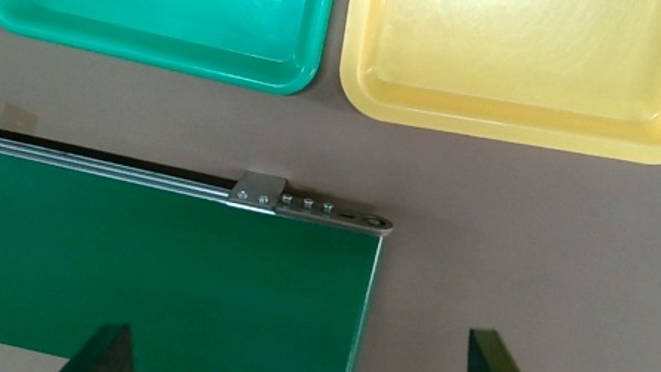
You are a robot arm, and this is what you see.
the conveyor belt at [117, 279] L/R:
left
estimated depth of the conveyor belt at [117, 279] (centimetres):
41.1
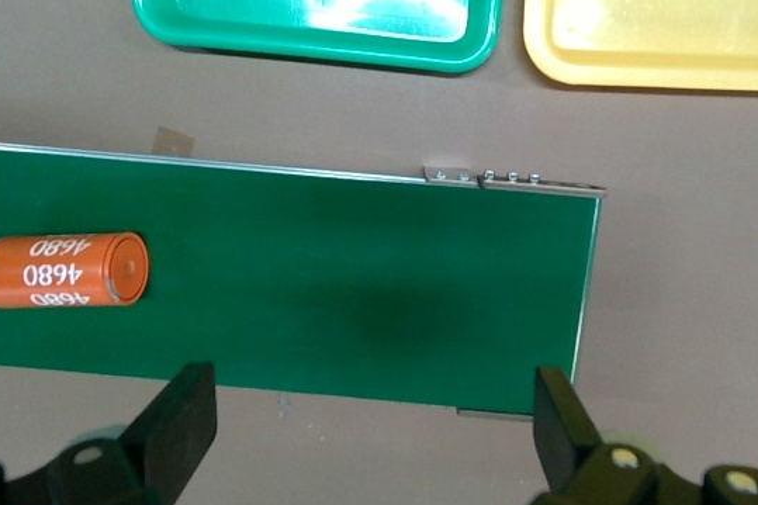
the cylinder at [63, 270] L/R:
left
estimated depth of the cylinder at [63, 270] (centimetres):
32.0
